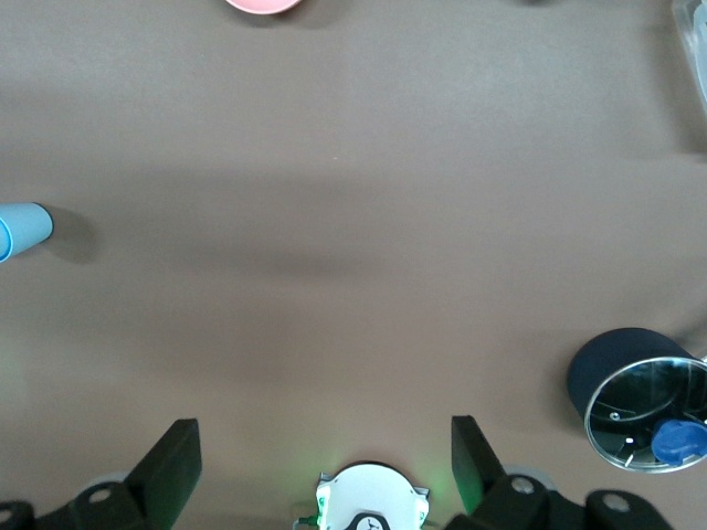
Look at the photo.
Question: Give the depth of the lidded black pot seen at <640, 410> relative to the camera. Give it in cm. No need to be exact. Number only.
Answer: 59

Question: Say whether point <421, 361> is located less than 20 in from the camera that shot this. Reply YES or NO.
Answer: NO

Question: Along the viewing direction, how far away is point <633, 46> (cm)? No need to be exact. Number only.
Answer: 47

